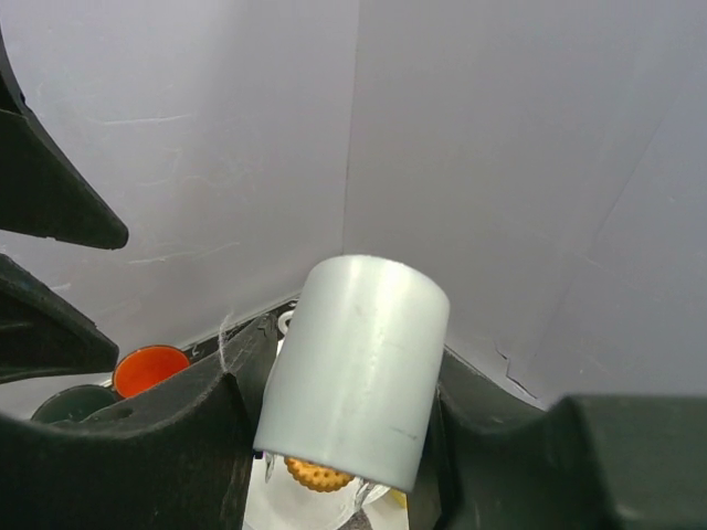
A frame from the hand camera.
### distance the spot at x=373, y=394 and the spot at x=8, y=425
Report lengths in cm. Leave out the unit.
6.0

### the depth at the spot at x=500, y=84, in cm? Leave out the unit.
56.6

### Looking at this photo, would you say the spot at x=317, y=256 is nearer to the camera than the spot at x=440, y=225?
No

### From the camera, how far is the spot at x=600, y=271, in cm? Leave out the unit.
55.4

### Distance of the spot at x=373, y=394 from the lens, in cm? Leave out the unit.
8.9

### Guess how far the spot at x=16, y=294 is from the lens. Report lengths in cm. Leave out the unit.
15.3

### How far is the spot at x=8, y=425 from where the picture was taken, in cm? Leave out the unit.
4.1

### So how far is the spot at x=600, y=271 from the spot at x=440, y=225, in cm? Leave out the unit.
23.5

